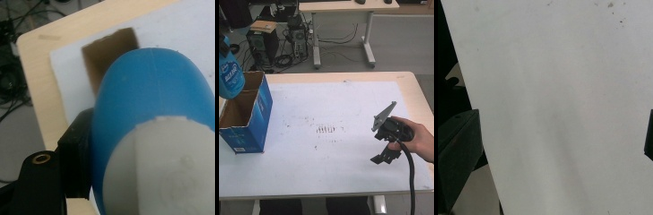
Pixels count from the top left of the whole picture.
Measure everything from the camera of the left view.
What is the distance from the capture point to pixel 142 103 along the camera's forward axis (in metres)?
0.070

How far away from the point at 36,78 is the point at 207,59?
446mm

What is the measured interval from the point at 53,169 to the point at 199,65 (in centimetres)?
46.5

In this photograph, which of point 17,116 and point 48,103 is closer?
point 48,103

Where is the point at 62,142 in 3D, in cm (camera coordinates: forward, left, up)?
(7.4, 1.6, -1.3)

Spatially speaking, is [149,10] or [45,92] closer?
[149,10]

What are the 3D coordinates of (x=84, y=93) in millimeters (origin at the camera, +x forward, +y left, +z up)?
(504, 56, 35)

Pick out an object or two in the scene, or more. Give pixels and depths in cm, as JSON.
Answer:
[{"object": "blue bottle", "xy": [153, 103], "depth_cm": 6.9}]

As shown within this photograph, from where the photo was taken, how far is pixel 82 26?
21.01 inches

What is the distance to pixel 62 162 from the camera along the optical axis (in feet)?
0.245

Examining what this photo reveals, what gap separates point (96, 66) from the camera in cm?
50.5

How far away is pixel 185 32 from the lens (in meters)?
0.462

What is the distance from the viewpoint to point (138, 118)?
0.220ft

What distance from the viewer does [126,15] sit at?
0.507 m

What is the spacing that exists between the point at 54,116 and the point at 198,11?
45.6 cm

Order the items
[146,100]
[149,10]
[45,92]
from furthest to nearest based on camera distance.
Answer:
1. [45,92]
2. [149,10]
3. [146,100]

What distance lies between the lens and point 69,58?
0.525 meters

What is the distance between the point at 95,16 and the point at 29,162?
0.529m
